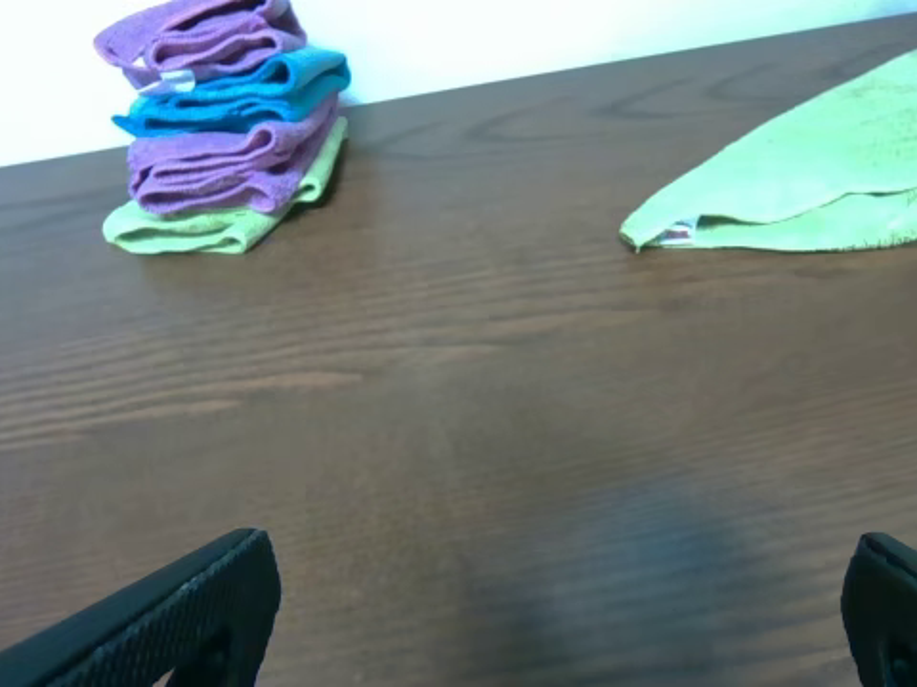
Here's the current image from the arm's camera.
Right now, the purple towel near (195, 170) is 16.1 in from the gripper tips.
In the wrist camera view, aligning the jaws with the cloth near (883, 165) takes a move of 8.3 in to the right and 0.1 in up.
The gripper's remaining advance to be level with the cloth near (883, 165) is 13.1 in.
